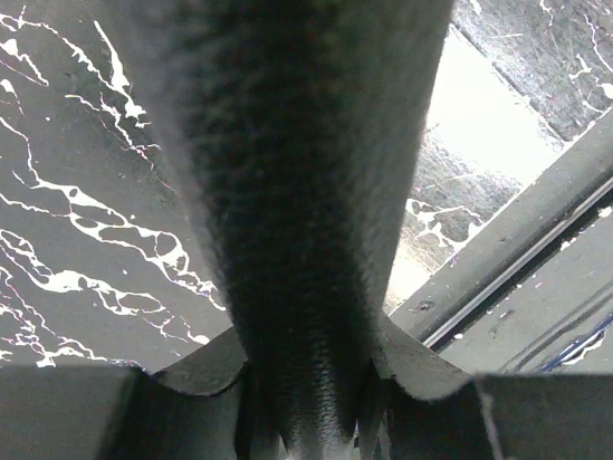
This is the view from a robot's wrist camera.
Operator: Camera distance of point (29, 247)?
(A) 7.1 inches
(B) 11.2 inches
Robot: B
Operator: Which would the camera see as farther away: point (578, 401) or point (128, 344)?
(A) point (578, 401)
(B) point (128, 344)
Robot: B
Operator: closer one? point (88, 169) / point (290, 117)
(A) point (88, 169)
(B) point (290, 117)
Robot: B
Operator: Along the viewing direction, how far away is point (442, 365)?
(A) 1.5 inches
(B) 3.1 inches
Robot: B
